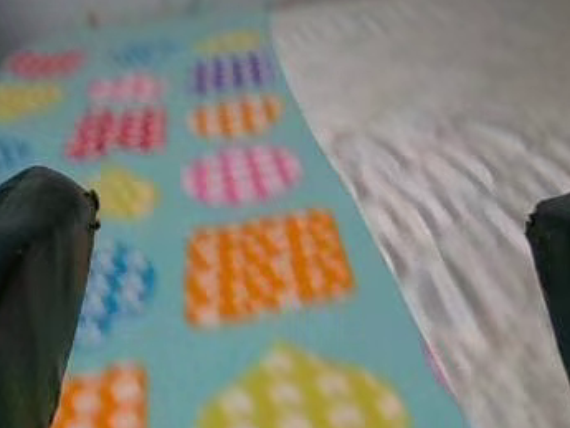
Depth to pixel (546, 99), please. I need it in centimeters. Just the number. 82.1
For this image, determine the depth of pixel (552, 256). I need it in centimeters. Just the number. 10.0
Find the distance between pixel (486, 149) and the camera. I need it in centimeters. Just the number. 72.7
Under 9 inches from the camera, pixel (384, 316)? no
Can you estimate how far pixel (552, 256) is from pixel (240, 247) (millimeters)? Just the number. 519
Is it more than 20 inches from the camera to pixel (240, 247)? yes
